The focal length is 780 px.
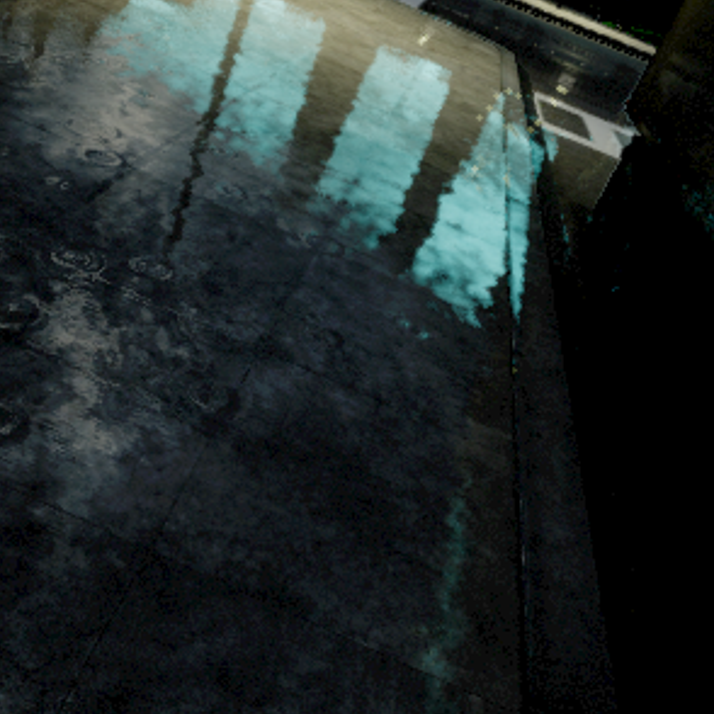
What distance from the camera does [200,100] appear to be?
6.05m

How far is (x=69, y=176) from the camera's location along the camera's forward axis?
425 cm

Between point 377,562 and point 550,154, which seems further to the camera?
point 550,154

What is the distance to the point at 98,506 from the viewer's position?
2614mm

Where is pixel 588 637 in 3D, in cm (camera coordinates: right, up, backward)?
(81, -95, -295)

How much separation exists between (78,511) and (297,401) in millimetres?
1095

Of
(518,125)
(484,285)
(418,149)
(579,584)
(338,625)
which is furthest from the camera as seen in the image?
(518,125)

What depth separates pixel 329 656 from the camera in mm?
2519

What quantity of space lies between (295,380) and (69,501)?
3.94ft

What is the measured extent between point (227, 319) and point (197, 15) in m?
6.04

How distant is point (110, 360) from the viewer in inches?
125

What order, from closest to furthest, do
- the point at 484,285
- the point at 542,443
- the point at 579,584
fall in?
the point at 579,584 → the point at 542,443 → the point at 484,285

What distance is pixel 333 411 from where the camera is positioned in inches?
136

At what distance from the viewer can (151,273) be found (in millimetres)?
3788

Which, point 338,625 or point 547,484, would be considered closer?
point 338,625

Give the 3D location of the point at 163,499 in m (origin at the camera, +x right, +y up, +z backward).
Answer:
(-0.65, -0.46, -2.74)

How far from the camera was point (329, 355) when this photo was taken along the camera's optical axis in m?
3.79

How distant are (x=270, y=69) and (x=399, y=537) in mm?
5903

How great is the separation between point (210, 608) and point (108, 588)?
30 cm

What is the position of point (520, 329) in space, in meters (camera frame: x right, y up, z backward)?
(0.99, 0.19, -4.75)

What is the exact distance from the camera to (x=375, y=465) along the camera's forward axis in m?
3.29

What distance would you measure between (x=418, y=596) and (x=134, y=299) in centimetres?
178

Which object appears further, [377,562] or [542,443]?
[542,443]
